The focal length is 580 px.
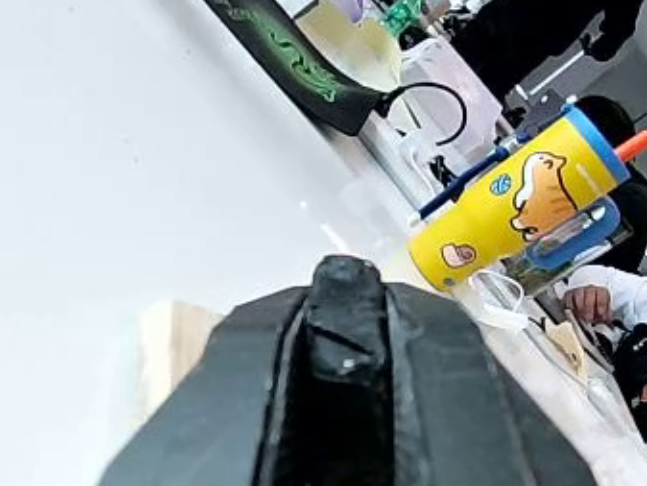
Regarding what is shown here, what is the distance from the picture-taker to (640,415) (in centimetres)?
103.9

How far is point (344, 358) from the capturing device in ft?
0.26

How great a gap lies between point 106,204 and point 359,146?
1.517 ft

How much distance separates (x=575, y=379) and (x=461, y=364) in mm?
848

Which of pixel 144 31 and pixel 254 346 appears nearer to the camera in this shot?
pixel 254 346

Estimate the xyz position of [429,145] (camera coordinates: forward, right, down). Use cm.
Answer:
(72.3, 13.2, -12.1)

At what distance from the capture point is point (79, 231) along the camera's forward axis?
245mm

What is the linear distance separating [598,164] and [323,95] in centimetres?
30.9

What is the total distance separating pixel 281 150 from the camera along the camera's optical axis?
0.49m

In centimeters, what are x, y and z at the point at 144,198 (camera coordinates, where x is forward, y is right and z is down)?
(29.3, -8.9, -2.2)

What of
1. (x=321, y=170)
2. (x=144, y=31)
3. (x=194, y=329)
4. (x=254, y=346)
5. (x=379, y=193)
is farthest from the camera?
(x=379, y=193)

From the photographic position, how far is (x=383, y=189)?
660 mm

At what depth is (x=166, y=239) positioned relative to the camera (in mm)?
286

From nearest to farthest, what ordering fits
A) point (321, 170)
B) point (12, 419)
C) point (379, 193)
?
point (12, 419)
point (321, 170)
point (379, 193)

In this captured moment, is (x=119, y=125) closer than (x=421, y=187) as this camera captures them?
Yes

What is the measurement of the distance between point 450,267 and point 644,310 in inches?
33.78

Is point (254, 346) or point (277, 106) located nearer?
point (254, 346)

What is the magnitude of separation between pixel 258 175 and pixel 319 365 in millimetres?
350

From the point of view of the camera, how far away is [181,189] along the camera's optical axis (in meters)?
0.33

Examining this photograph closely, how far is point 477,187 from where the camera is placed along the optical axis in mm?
562

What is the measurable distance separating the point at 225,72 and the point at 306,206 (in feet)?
0.46

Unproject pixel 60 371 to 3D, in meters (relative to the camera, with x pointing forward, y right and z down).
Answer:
(0.196, -0.088, 0.043)

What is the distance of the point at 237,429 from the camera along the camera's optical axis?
6.1 cm
